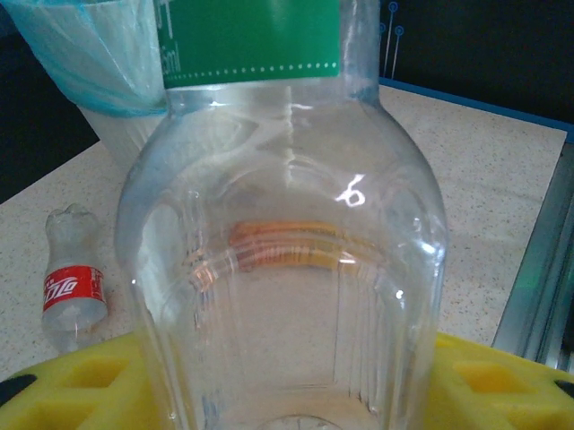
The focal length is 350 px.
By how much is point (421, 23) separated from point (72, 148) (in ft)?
2.191

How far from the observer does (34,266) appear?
0.475 meters

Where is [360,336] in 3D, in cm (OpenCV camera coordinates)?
(1.3, 2.2, 6.1)

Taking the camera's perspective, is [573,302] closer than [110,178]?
Yes

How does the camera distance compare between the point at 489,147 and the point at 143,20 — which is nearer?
the point at 143,20

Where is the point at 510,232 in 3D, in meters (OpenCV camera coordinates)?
(0.283, 0.023, 0.437)

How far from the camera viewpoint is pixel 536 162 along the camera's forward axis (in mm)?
514

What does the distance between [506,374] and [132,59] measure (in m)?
0.296

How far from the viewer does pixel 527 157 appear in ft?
1.714

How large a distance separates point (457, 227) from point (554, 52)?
1.111ft

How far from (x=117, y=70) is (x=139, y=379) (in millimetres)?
273

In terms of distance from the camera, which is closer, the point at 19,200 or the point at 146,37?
the point at 146,37

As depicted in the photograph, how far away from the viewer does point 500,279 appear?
39.6 cm

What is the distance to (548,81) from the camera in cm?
56.2

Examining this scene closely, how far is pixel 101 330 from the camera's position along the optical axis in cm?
40.3

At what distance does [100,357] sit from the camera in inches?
2.79

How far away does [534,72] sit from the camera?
1.852 ft

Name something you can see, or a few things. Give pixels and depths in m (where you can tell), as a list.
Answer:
- small bottle (70,291): 0.371 m
- green label (251,39)
- clear green-labelled bottle (287,223)
- big bottle (287,268)
